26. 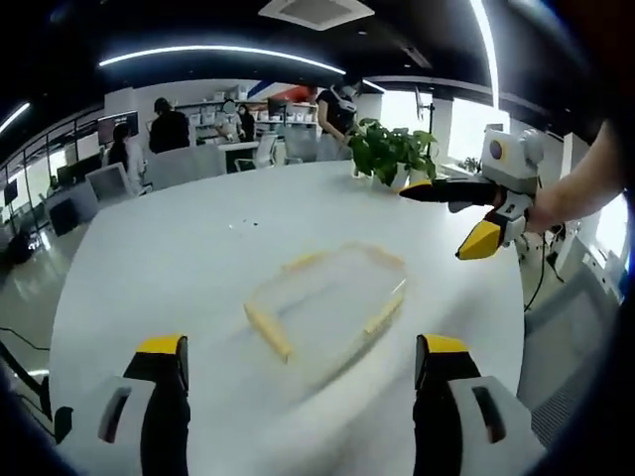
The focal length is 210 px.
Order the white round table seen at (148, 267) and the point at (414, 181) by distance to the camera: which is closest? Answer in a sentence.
That would be the white round table seen at (148, 267).
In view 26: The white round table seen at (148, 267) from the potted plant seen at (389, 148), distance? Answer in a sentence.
I get 78.0 cm.
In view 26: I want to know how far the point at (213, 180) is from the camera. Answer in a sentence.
The depth is 85.9 cm.
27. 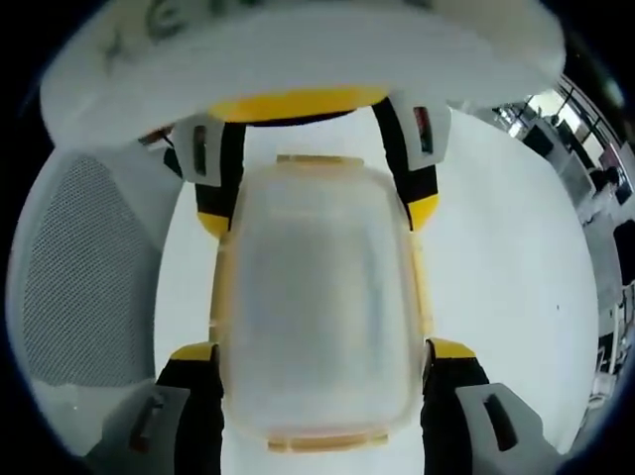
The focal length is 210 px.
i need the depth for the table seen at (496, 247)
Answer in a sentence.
The depth is 21.0 cm.
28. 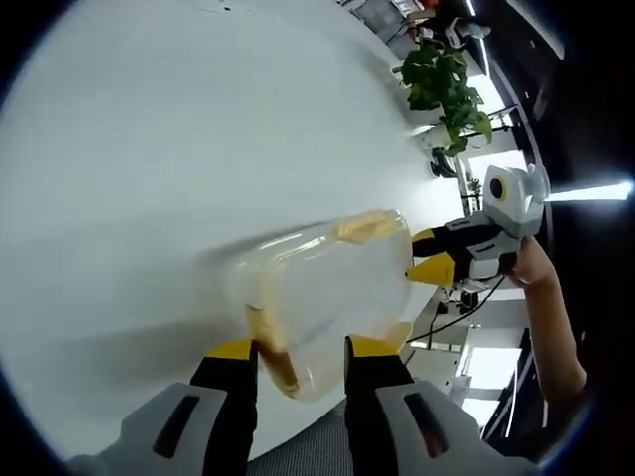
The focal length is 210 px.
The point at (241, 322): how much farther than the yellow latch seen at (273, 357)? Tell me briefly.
4.8 cm, approximately.
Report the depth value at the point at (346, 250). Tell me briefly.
Around 20.0 cm.
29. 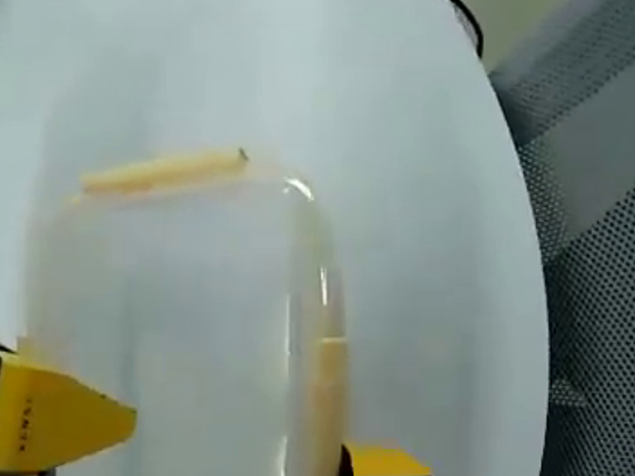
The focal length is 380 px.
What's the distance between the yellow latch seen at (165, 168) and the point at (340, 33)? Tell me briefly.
Roughly 14.0 cm.
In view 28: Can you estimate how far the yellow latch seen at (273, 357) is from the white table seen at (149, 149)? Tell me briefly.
Somewhere around 16.7 cm.
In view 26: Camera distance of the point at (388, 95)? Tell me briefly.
Around 415.7 cm.
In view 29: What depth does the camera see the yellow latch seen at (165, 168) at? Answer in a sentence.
I'd say 20.5 cm.
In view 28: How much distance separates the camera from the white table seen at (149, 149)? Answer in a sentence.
The depth is 10.9 cm.
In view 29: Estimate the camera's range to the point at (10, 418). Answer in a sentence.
It's about 4.9 cm away.
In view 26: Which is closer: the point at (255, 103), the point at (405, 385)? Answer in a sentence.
I'd say the point at (405, 385).
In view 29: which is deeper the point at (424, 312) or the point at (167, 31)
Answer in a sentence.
I'd go with the point at (167, 31).
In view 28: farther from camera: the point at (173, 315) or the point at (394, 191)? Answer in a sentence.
The point at (394, 191) is deeper.
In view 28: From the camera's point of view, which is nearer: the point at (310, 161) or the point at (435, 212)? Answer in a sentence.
The point at (310, 161) is closer.
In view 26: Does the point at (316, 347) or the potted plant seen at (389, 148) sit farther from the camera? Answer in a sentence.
The potted plant seen at (389, 148) is further away.
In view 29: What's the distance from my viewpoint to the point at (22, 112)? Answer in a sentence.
The camera is 23.8 cm from the point at (22, 112).
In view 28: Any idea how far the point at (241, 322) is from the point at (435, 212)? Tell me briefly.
Just about 60.5 cm.
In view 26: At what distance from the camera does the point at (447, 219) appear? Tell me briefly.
57.3 cm or so.
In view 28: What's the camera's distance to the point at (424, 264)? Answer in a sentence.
The camera is 17.2 cm from the point at (424, 264).
